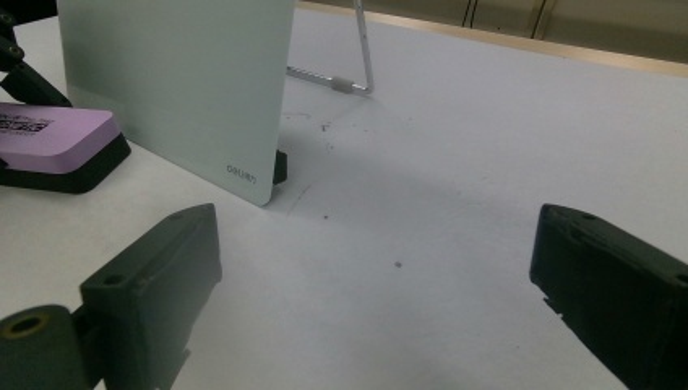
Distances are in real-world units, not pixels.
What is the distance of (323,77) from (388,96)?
0.059 metres

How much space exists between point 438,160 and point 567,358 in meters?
0.127

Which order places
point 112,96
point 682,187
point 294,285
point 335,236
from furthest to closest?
point 112,96, point 682,187, point 335,236, point 294,285

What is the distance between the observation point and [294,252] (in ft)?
0.561

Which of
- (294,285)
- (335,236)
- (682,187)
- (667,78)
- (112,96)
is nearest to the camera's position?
(294,285)

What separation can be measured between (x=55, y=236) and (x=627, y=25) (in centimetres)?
151.7

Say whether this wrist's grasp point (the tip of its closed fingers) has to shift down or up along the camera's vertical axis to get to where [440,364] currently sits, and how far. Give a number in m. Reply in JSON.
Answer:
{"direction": "down", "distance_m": 0.057}

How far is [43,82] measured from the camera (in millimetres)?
228

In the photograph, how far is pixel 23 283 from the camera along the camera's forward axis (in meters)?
0.159

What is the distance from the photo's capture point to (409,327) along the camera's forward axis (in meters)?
0.142

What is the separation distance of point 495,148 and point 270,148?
0.149 m

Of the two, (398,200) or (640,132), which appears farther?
(640,132)

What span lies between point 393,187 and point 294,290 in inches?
3.36

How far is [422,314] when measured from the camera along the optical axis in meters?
0.146

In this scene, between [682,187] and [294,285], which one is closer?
[294,285]

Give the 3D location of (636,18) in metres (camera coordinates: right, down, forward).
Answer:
(0.918, -0.550, 1.097)

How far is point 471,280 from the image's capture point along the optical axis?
0.159m

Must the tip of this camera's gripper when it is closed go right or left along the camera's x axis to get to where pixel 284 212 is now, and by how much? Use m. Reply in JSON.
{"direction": "left", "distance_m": 0.041}

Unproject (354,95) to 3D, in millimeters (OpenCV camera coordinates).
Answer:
(9, -82, 291)

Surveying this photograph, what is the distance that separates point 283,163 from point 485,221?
11.3 cm

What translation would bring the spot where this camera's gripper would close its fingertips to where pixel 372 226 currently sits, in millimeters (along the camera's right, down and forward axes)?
(6, 10, 71)

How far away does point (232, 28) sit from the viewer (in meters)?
0.171

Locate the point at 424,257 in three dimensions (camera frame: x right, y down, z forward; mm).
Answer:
(39, 30, 168)

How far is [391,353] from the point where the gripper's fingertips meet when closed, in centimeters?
5.9

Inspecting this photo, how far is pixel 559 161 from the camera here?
0.223m

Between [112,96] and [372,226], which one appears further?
[112,96]

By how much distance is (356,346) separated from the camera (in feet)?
0.447
